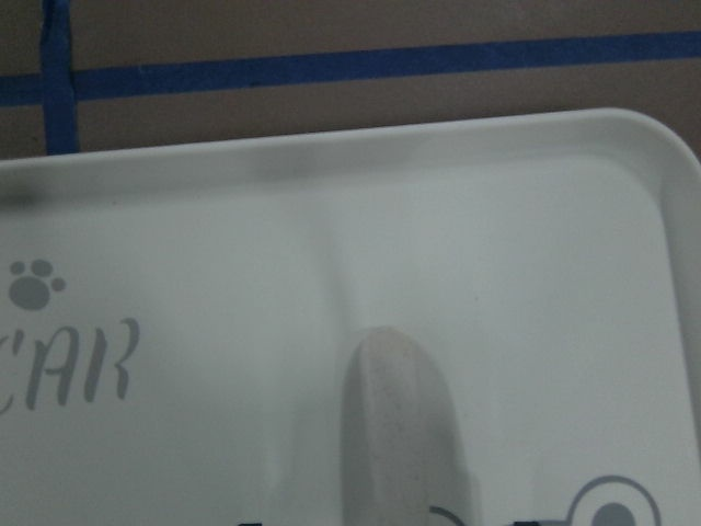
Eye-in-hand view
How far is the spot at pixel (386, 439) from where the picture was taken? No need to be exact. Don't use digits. sixteen centimetres
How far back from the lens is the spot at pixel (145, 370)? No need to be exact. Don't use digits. fifteen centimetres
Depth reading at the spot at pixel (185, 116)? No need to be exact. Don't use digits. sixteen centimetres
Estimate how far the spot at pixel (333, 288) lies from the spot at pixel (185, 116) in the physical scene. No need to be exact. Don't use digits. seven centimetres
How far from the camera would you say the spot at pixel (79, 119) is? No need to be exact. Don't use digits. sixteen centimetres
